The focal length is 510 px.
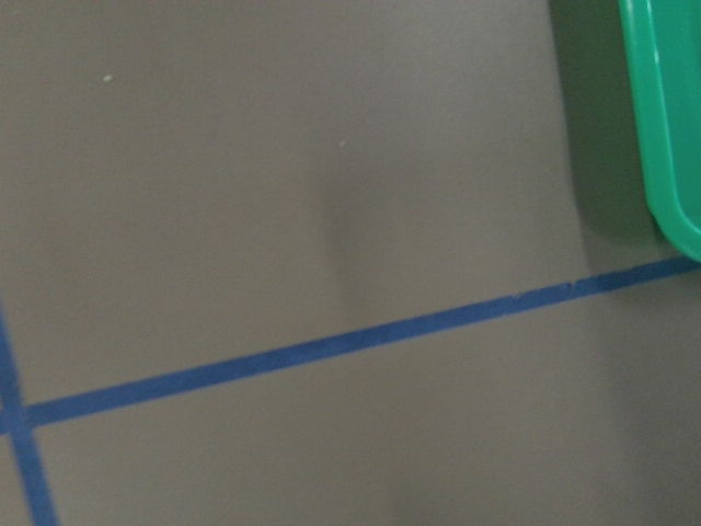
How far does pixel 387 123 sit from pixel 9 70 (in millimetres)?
177

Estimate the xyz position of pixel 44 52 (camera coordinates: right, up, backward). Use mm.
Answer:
(-140, 97, -231)

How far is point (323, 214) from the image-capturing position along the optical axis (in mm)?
254

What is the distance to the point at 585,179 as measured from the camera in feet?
0.915

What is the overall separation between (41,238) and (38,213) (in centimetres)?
1.1

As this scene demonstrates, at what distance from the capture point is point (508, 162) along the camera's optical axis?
271 millimetres

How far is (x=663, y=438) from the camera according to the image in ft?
0.936

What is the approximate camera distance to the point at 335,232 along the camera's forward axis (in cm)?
25.5

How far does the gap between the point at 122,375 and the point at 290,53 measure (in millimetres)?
175

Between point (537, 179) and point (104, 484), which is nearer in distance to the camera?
point (104, 484)

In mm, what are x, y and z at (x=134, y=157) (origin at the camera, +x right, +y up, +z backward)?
(-101, 51, -238)

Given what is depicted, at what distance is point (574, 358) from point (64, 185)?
10.67 inches

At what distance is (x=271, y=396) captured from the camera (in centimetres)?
24.7

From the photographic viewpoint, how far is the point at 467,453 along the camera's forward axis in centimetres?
26.4

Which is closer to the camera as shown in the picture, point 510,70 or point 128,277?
point 128,277

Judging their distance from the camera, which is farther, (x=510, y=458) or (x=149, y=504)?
(x=510, y=458)

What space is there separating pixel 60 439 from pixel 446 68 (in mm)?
260

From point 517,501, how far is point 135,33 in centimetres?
30.3

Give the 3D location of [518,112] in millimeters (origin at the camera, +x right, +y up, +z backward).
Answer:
(90, 82, -272)

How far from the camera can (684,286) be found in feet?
0.951

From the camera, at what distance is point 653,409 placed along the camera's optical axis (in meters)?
0.285
